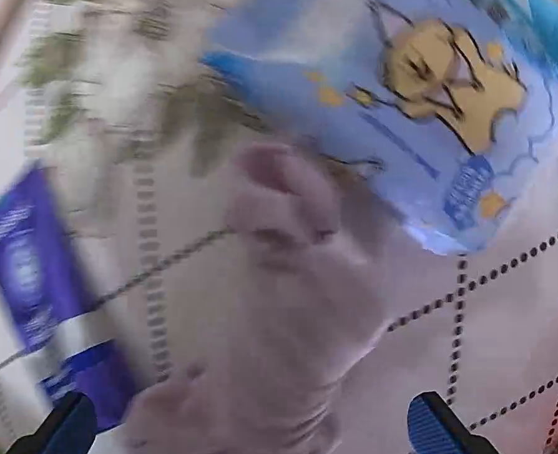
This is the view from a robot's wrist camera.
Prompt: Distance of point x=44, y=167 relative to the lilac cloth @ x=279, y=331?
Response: 0.100m

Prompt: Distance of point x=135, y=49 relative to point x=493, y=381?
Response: 0.154m

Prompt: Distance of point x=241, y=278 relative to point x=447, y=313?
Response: 0.060m

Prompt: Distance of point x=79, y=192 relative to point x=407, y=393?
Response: 0.122m

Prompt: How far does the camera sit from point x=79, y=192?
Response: 0.116m

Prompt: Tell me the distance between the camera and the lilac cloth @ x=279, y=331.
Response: 0.106m

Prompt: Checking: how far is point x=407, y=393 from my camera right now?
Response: 0.101m

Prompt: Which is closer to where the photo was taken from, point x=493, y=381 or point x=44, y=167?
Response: point x=493, y=381

